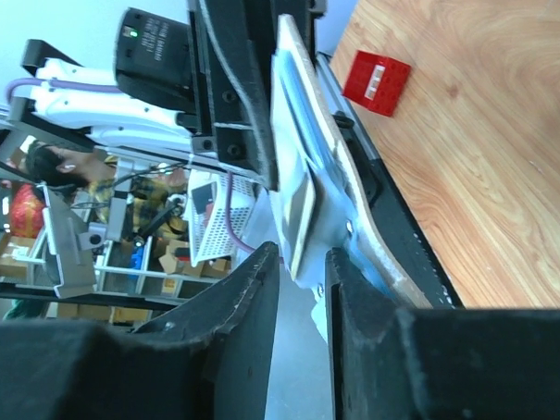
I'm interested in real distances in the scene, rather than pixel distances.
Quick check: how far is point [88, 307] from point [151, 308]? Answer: 636 mm
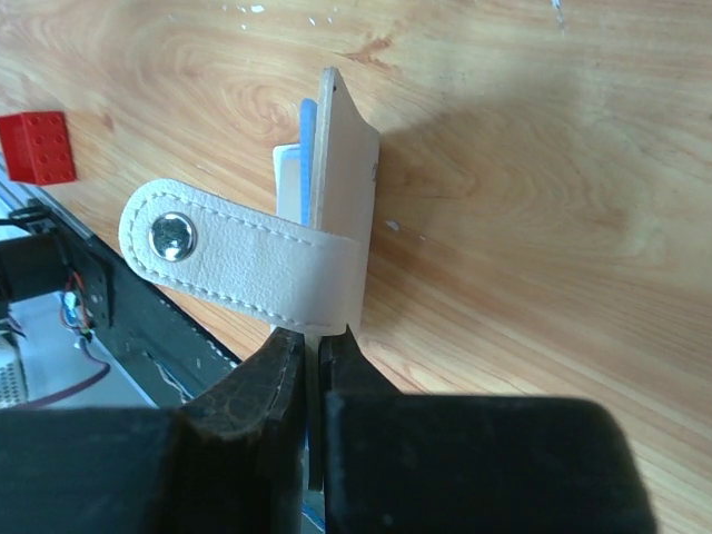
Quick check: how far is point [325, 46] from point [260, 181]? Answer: 82 mm
